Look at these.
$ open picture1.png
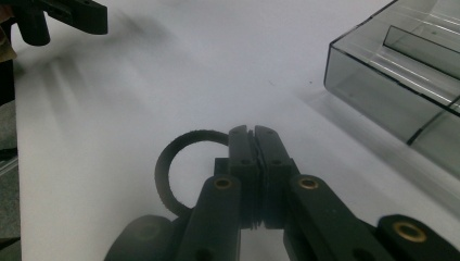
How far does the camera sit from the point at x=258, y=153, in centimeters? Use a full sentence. The camera is separated from the point at x=258, y=153 by 8.7 centimeters.
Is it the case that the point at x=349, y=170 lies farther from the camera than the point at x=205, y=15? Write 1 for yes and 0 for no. 0
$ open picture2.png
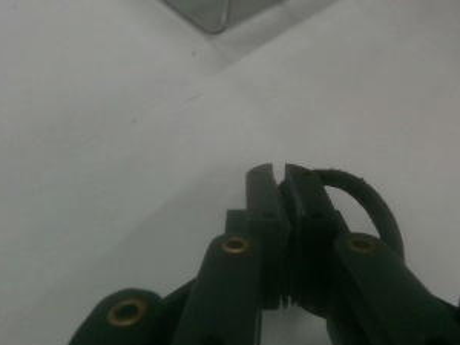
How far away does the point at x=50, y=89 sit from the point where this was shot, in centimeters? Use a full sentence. The distance between the lens and the point at x=50, y=89 is 14.5 centimeters.
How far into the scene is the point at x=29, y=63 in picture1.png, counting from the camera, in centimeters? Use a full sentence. The photo places the point at x=29, y=63 in picture1.png at a depth of 28.7 centimeters.
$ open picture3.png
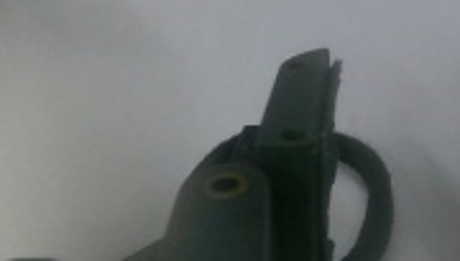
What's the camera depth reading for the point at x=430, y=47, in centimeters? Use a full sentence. Along the camera's viewing axis, the point at x=430, y=47 is 14.5 centimeters out.
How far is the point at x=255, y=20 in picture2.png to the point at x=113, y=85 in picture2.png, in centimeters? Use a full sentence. The estimated distance from the point at x=113, y=85 in picture2.png to the point at x=255, y=20 in picture2.png is 9.2 centimeters.
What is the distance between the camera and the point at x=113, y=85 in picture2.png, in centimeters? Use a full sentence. The point at x=113, y=85 in picture2.png appears at a camera distance of 15.1 centimeters.
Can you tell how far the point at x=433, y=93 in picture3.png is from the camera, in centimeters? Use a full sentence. In camera coordinates, the point at x=433, y=93 in picture3.png has a depth of 13.7 centimeters.
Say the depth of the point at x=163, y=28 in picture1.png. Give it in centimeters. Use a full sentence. From where the picture was taken, the point at x=163, y=28 in picture1.png is about 26.5 centimeters away.
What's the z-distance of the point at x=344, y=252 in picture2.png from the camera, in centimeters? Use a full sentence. Relative to the camera, the point at x=344, y=252 in picture2.png sits at a depth of 6.8 centimeters.
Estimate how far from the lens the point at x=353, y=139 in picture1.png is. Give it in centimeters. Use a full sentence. The range from the camera to the point at x=353, y=139 in picture1.png is 14.7 centimeters.
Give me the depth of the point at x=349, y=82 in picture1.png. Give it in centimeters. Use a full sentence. In camera coordinates, the point at x=349, y=82 in picture1.png has a depth of 13.8 centimeters.
